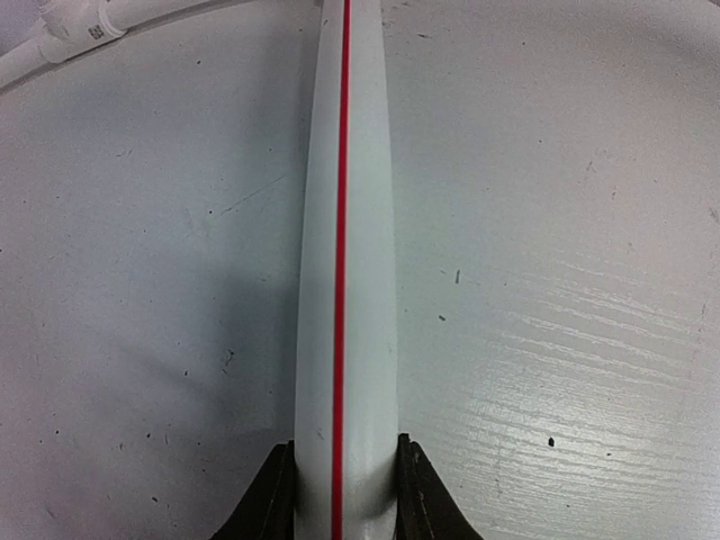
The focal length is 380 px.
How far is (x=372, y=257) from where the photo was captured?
4.19 inches

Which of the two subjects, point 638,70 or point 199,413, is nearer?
point 199,413

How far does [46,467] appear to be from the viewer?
104 mm

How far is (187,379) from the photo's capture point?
110 mm

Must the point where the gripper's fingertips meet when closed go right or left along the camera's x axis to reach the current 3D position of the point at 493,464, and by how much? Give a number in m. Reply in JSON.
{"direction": "right", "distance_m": 0.039}

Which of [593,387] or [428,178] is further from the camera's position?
[428,178]

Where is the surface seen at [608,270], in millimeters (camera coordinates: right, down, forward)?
(81, 2, 103)

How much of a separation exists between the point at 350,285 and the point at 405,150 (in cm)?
5.5

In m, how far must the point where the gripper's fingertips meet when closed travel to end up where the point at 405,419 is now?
0.018

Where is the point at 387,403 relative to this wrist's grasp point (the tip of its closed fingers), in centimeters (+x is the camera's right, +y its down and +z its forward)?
(0.9, -1.6, -0.1)

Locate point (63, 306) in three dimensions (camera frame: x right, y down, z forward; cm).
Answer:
(-11.8, 1.8, 12.7)

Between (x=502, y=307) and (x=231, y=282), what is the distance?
0.275ft

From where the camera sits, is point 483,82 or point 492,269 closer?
point 492,269

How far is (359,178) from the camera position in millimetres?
115

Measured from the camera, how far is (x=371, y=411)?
0.089m

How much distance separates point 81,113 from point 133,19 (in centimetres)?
7.5

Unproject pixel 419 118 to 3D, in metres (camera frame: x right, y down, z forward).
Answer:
(0.025, -0.052, 0.131)

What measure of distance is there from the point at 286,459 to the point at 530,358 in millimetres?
71

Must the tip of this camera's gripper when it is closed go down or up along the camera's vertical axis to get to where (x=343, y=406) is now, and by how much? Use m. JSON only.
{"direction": "up", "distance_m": 0.017}

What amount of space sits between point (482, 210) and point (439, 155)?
0.025 meters

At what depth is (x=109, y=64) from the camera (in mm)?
184

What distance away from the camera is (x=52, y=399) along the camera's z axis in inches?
4.46

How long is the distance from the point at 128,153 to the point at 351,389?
0.142 metres

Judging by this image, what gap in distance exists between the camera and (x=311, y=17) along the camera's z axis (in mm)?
164

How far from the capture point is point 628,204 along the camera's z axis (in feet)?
0.357
